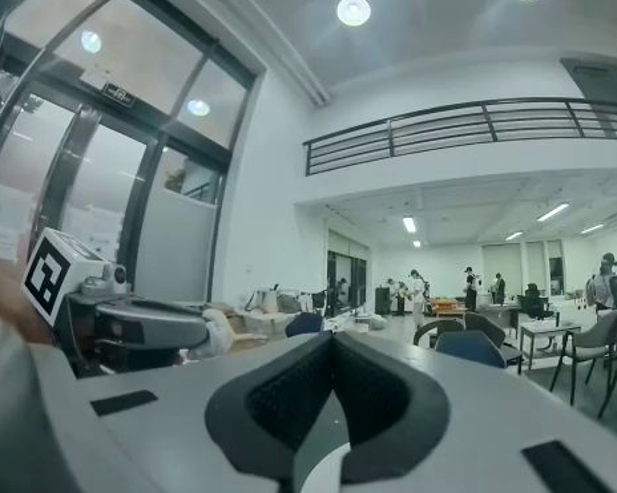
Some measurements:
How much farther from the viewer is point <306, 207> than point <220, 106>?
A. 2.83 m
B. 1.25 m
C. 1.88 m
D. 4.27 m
B
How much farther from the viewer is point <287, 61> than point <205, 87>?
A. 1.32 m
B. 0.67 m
B
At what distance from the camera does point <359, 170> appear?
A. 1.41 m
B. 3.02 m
B
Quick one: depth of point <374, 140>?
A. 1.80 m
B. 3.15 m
B
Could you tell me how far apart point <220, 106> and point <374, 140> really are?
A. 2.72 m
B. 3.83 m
A
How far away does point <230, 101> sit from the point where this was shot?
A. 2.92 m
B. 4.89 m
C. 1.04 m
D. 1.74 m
A
